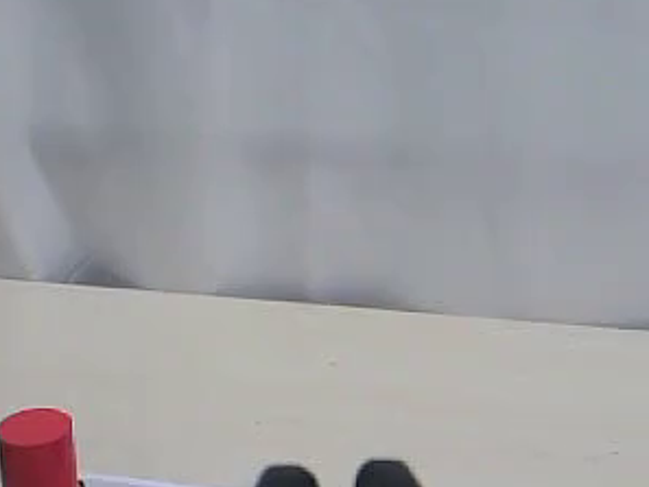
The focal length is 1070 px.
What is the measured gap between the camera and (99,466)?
0.549 meters

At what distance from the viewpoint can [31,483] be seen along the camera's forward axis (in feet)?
1.554

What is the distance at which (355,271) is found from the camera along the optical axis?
73.4cm

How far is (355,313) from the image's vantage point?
2.398ft

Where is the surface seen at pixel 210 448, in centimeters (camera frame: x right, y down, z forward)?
(-6.0, 10.9, 56.6)

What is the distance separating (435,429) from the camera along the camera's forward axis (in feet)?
1.930

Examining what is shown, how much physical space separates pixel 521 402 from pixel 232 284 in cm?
23.3

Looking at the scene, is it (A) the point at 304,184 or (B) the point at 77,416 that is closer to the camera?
(B) the point at 77,416

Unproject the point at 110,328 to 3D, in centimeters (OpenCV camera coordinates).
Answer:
(-14.1, 5.6, 70.5)

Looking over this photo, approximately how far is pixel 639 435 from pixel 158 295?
1.117 ft

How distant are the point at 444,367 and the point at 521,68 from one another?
0.187m

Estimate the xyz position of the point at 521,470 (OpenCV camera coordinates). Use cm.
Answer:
(10.1, 11.7, 55.2)

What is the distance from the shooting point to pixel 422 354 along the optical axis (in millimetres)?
673

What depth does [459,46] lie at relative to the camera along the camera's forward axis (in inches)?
26.08

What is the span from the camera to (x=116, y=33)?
27.51 inches

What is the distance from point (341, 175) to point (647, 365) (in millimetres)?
226

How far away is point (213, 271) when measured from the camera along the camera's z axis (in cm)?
75.4

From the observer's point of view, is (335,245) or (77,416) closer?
(77,416)

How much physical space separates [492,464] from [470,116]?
0.229 meters

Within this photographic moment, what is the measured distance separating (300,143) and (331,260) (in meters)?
0.085
